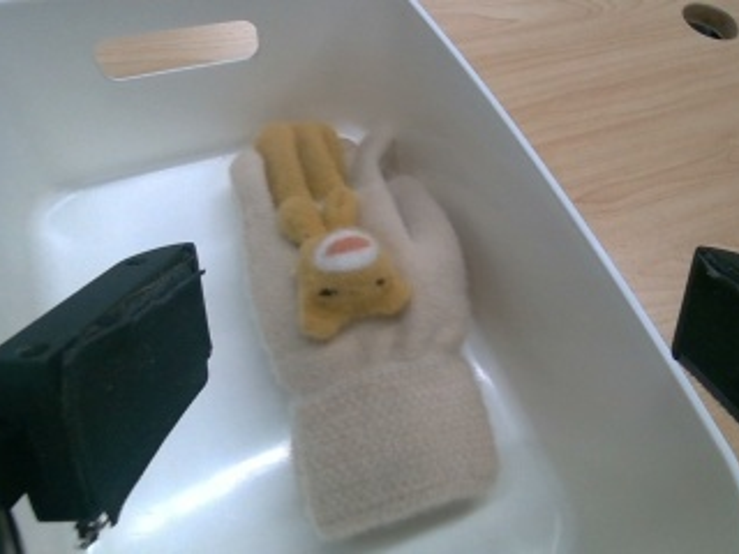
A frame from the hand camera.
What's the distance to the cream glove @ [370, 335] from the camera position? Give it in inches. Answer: 7.3 in.
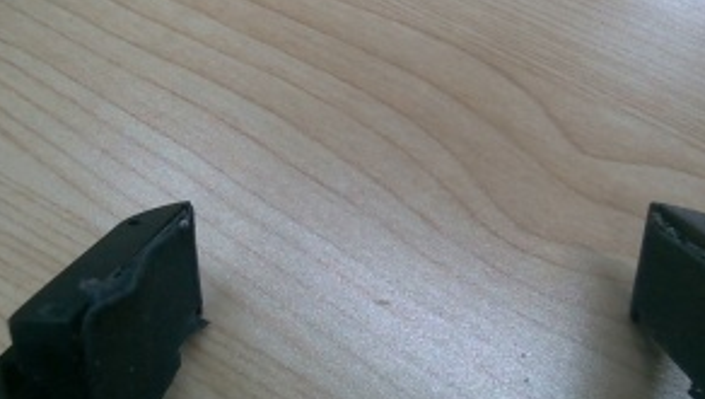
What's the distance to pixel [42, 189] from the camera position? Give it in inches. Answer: 4.6 in.
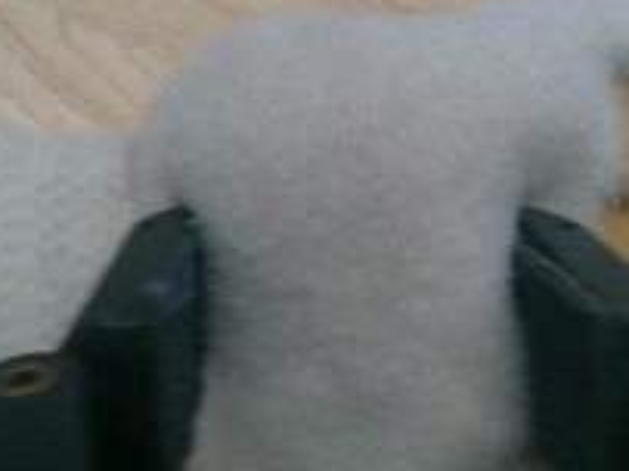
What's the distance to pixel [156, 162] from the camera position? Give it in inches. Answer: 3.9 in.
